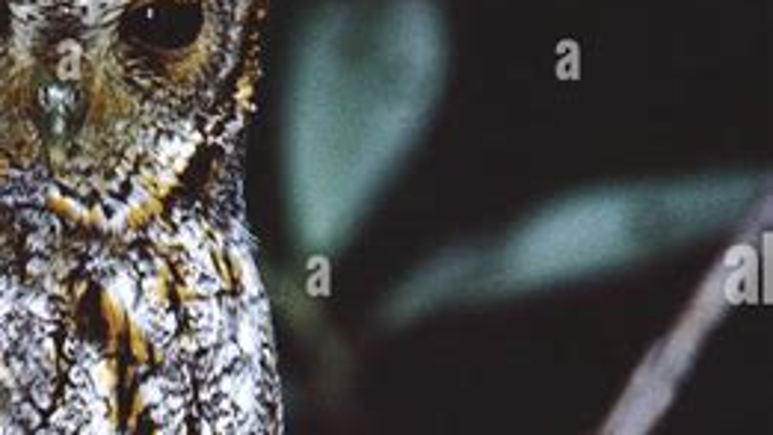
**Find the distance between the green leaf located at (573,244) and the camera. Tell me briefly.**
Roughly 42.6 centimetres from the viewpoint.

